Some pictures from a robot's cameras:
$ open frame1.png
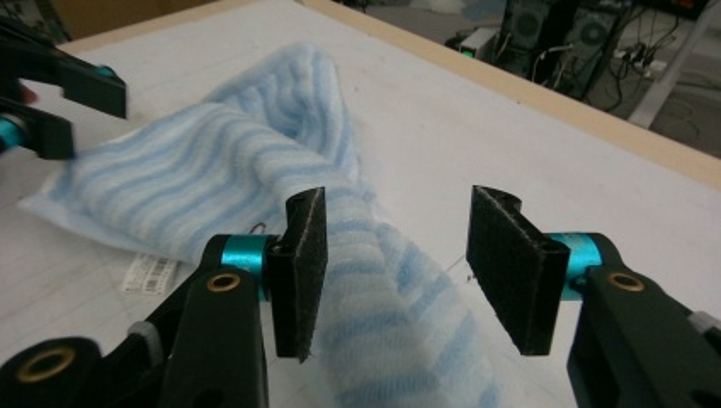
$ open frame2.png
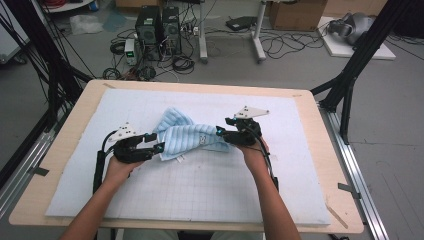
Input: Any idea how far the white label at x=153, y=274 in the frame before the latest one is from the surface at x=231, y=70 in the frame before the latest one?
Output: About 0.246 metres.
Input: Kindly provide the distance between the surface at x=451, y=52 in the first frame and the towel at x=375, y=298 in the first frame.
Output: About 0.330 metres.
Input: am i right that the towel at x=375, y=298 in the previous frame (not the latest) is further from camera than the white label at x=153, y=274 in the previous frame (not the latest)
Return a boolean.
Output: False
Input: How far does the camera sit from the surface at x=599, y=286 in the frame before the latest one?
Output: About 0.063 metres.
